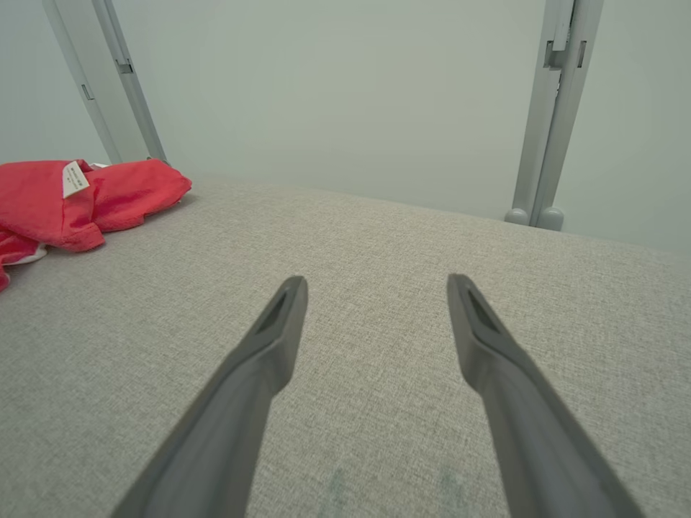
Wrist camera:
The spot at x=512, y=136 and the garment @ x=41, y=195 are 60cm apart.
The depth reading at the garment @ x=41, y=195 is 33cm.
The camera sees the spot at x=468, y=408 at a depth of 17cm.
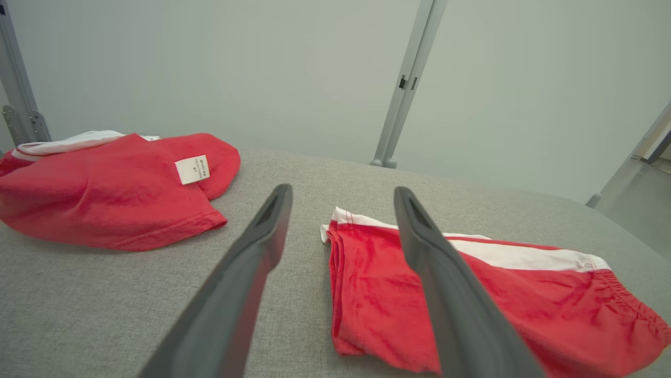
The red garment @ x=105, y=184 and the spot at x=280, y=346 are 18cm apart.
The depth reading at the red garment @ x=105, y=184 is 19cm.
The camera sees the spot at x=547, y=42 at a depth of 66cm.
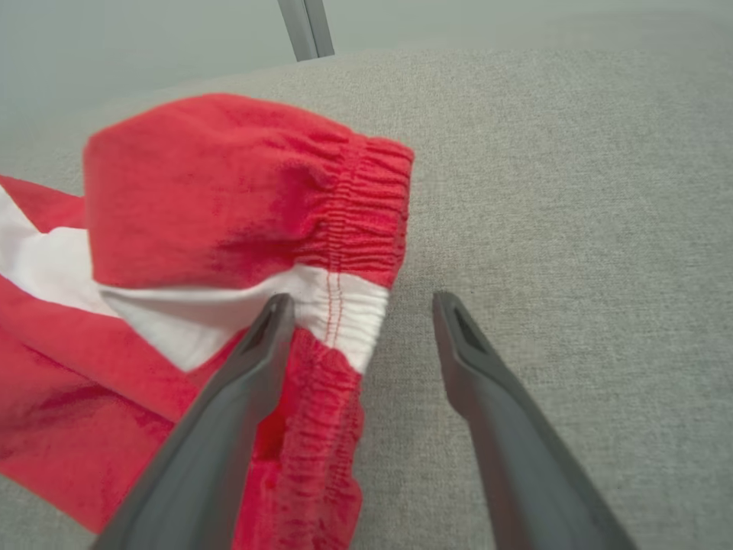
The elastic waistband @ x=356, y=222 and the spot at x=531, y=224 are 11cm apart.
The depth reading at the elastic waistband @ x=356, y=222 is 9cm.
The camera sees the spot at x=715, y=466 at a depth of 11cm.
